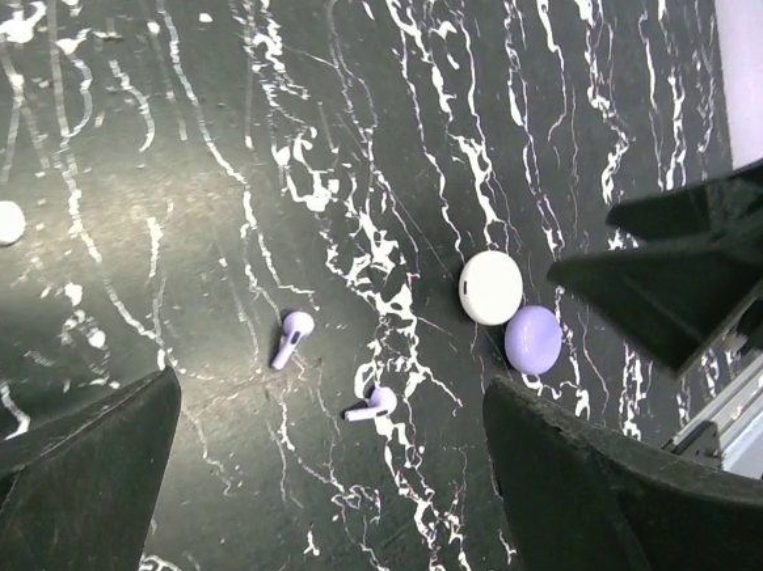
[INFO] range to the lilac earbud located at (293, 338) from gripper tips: 4.7 inches
